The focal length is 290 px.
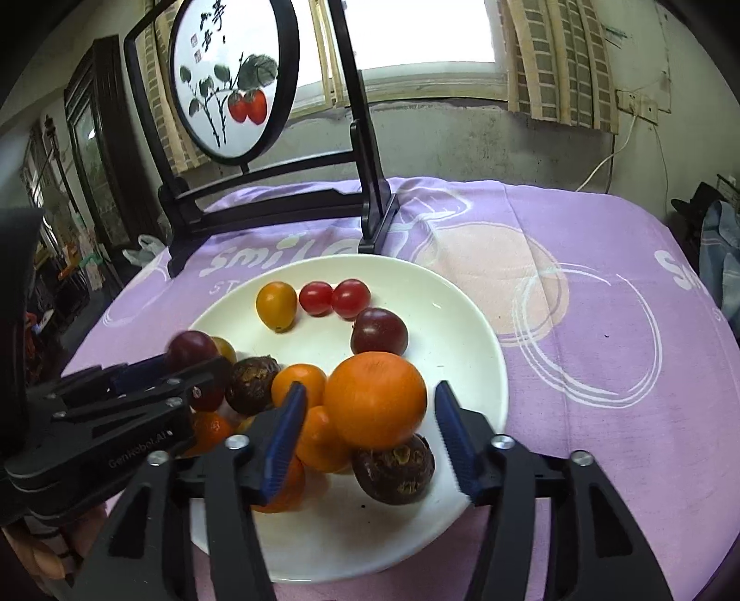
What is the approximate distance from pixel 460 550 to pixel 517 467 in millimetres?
94

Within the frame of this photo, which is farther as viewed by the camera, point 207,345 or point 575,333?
point 575,333

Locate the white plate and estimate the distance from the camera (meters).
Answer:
(467, 352), 0.180 meters

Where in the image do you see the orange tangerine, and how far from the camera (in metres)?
[375, 400], 0.113 metres

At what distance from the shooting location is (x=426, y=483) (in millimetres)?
122

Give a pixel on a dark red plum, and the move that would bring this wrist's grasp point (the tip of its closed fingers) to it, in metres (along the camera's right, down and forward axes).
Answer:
(191, 347), offset (-0.107, -0.017, 0.013)

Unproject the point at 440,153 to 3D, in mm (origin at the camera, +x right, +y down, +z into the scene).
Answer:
(221, -520, 795)

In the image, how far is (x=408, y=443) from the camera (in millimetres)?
129

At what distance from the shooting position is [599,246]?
23.7 centimetres

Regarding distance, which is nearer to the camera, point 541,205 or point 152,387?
point 152,387

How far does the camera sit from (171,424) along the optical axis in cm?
8.1

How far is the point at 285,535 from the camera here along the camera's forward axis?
4.69 inches

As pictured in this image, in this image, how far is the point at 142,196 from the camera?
104.1 centimetres

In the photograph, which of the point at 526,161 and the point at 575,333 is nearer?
the point at 575,333

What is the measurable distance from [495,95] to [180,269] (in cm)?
90.8

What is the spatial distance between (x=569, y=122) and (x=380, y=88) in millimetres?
570

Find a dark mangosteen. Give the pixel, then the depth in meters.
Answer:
(393, 472), 0.119 meters

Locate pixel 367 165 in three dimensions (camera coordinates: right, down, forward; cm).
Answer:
(-0.4, -15.9, 27.5)

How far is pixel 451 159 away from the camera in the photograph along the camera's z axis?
801 millimetres

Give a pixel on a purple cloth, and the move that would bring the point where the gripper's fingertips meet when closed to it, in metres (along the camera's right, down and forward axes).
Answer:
(601, 324), offset (0.188, -0.029, 0.049)

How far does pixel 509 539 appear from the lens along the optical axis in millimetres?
42

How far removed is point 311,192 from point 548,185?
32.69 inches
